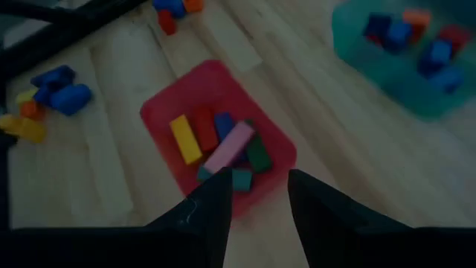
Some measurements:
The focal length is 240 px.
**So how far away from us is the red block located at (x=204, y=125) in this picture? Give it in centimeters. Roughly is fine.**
34 centimeters or so.

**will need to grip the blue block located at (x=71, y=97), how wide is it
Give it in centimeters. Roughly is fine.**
Approximately 4 centimeters.

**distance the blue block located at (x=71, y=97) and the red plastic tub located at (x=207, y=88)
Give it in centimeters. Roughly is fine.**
Approximately 25 centimeters.

